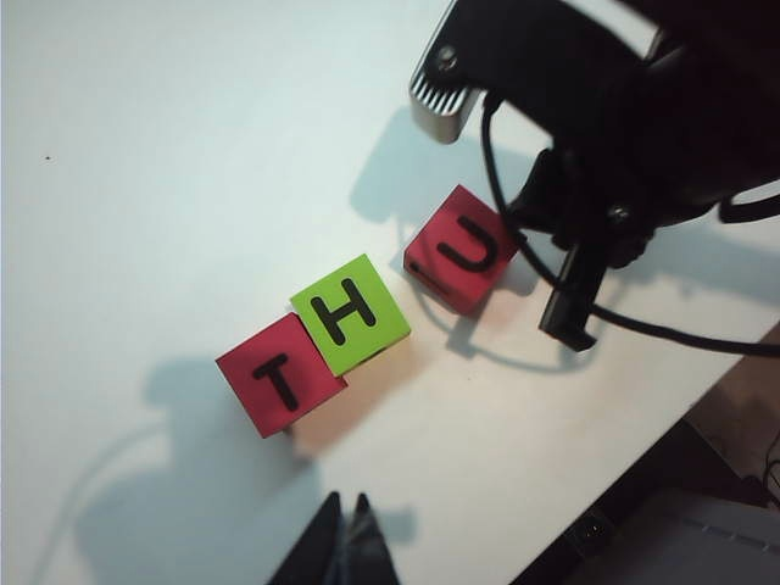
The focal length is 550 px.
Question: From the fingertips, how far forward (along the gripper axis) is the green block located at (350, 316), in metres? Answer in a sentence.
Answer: Along the gripper's pointing direction, the green block located at (350, 316) lies ahead of the fingertips by 0.201 metres.

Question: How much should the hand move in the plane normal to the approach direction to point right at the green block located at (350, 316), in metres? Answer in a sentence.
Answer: The alignment correction needed for the green block located at (350, 316) in the gripper frame is 0.021 metres to the left and 0.082 metres down.

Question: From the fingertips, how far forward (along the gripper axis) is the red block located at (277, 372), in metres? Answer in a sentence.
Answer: Along the gripper's pointing direction, the red block located at (277, 372) lies ahead of the fingertips by 0.181 metres.

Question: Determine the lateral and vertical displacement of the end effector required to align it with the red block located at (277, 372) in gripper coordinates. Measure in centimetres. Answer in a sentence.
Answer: The in-plane displacement from the gripper axis to the red block located at (277, 372) amounts to 6.1 centimetres to the left and 10.7 centimetres down.

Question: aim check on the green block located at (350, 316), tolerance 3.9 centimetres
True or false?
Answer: false

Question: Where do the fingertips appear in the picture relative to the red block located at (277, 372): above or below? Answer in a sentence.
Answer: In the picture, the fingertips are below the red block located at (277, 372).

